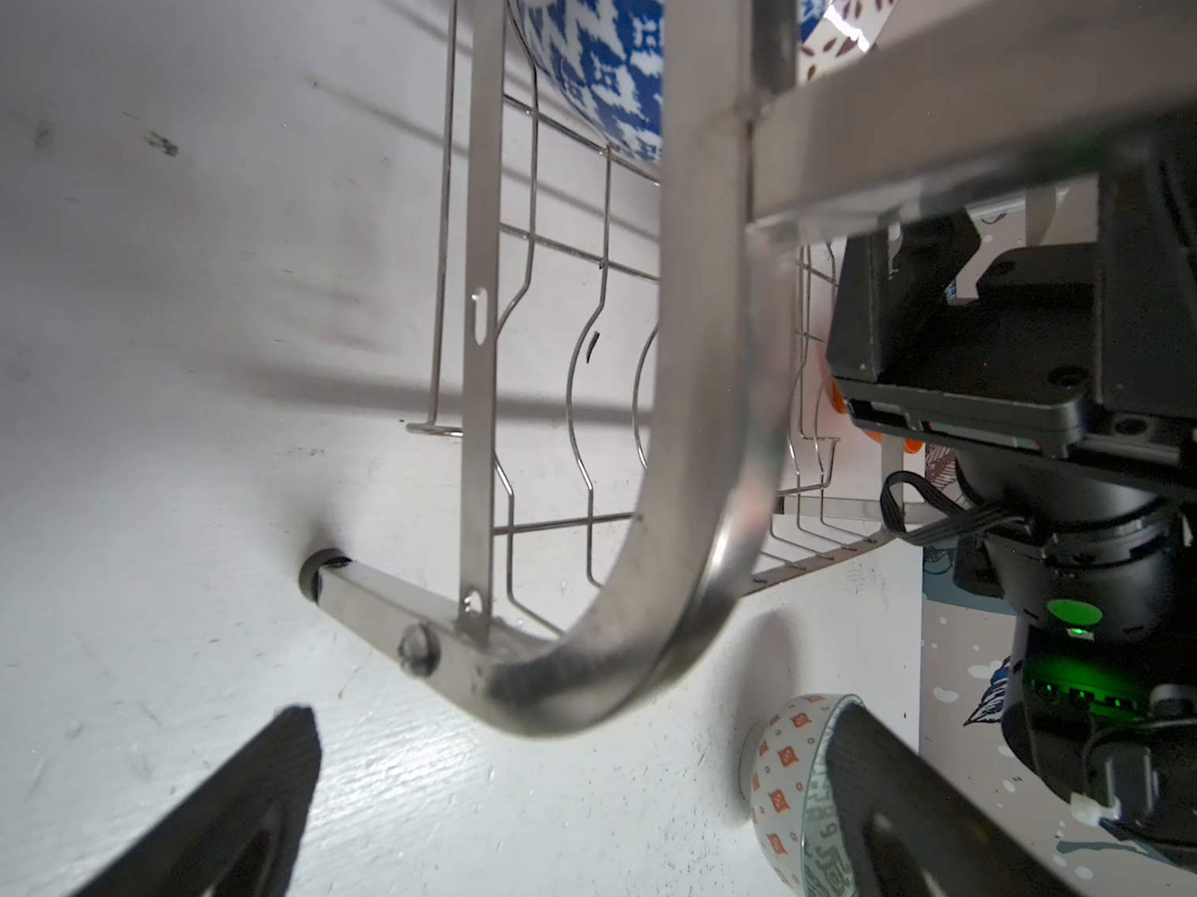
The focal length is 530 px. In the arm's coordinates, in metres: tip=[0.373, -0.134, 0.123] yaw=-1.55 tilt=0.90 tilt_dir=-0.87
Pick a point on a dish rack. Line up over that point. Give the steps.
Dish rack: at (701, 527)
Where the gripper would land: (327, 606)
Error right in the picture ≈ -0.016 m, ignoring height (the point only appears right of the landing spot because of the viewpoint)
Error up in the picture ≈ 0.039 m
Picture right, in the arm's axes = (cos(yaw), sin(yaw)) = (cos(-1.55), sin(-1.55)) = (0.021, -1.000)
Picture up, in the arm's axes = (-sin(yaw), cos(yaw)) = (1.000, 0.021)
Move = error right × picture right + error up × picture up = -0.016 × (0.021, -1.000) + 0.039 × (1.000, 0.021) = (0.039, 0.017) m
Goal = tip + move = (0.373, -0.134) + (0.039, 0.017) = (0.412, -0.117) m
Distance to move = √(0.039² + 0.017²) = 0.043 m
Lined up to begin with (within 0.02 m)? 0.043 ≥ 0.02, so no
